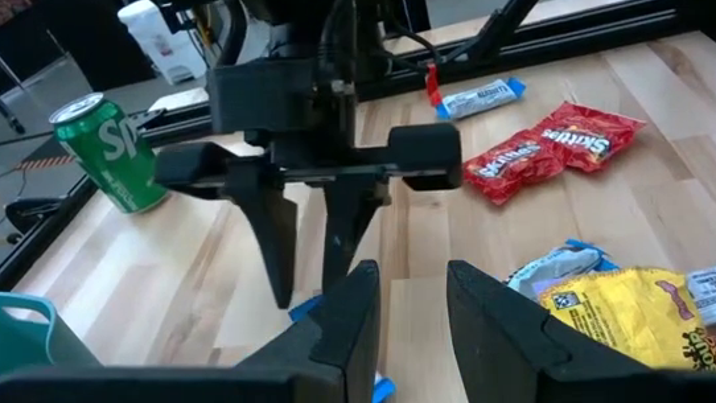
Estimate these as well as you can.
I need to know: is the surface at column 132, row 29 over 700 cm from the camera? Write 1 for yes and 0 for no. 0
What's the camera's distance to the surface at column 263, row 251? Report lengths in cm. roughly 26.0 cm
Does the surface at column 522, row 70 fall at a range of less than 70 cm from the camera? Write 1 for yes and 0 for no. 1
How far is the surface at column 132, row 29 to the surface at column 35, row 338? Report lengths in cm. roughly 362.0 cm
the camera and the surface at column 48, row 112 more than 720 cm apart? Write 1 for yes and 0 for no. 0
How far away does the surface at column 628, row 259 sit from the point where this was shot? Report lengths in cm. roughly 26.3 cm
